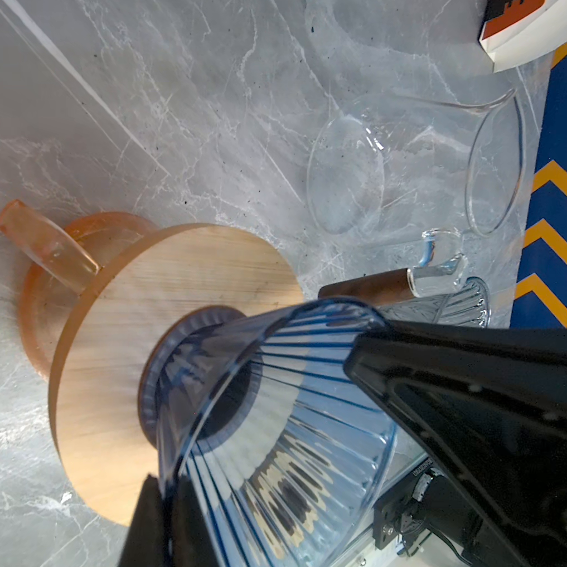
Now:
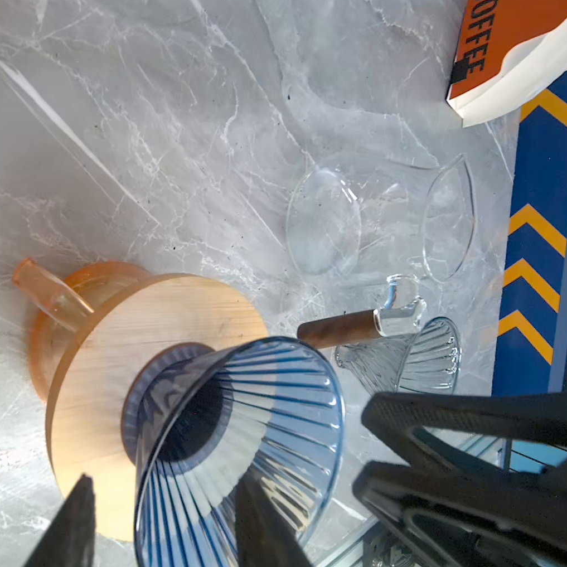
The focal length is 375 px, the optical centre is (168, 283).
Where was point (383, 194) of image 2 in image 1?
[409, 145]
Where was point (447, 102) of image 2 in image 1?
[480, 43]
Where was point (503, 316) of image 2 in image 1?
[520, 279]
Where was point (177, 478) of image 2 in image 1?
[196, 459]
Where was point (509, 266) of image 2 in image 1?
[530, 226]
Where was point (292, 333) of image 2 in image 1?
[311, 296]
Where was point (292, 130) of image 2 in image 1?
[315, 69]
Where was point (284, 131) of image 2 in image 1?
[306, 69]
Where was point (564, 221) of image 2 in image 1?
out of view
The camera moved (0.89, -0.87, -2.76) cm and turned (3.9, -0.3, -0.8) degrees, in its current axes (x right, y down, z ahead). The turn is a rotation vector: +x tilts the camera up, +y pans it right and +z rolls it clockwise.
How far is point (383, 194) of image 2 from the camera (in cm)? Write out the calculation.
In image 1: (409, 145)
Lens distortion: small, but non-square pixels can throw off triangulation
Estimated depth ≈ 40.1 cm
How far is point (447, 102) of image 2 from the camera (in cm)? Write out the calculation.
In image 1: (480, 43)
Lens distortion: small, but non-square pixels can throw off triangulation
Estimated depth ≈ 43.5 cm
